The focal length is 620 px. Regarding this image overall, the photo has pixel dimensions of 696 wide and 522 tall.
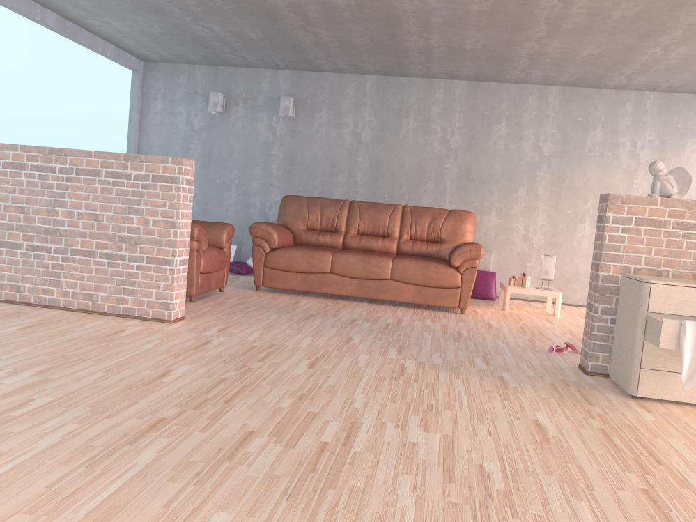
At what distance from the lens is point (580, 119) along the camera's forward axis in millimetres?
6984

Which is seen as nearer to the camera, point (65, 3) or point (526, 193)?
point (65, 3)

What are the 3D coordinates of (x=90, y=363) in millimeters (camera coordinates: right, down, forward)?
(-1194, 476, 2866)

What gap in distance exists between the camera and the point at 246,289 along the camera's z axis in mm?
5923

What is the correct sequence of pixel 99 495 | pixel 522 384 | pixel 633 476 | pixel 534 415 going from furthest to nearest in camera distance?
pixel 522 384
pixel 534 415
pixel 633 476
pixel 99 495

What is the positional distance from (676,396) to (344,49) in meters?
4.59

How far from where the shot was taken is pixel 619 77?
640 cm

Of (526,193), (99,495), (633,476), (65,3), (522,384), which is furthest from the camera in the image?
(526,193)

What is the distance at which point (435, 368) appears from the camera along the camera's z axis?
3.41 m

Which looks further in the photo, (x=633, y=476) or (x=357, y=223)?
(x=357, y=223)

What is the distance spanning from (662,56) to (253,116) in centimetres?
446

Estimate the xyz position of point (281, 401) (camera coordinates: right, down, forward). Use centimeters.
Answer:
(-28, 58, 257)

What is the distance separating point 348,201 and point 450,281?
1564mm

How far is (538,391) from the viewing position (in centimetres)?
312

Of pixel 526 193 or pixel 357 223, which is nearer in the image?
pixel 357 223

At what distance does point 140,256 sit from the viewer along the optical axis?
13.0ft

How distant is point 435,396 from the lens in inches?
112

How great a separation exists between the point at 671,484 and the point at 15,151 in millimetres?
4096

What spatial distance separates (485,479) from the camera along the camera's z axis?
6.43 feet

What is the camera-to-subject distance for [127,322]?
3871 millimetres

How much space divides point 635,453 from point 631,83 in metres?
5.34

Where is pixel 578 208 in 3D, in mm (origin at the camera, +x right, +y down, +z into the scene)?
(2626, -595, 7042)

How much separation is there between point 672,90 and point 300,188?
169 inches
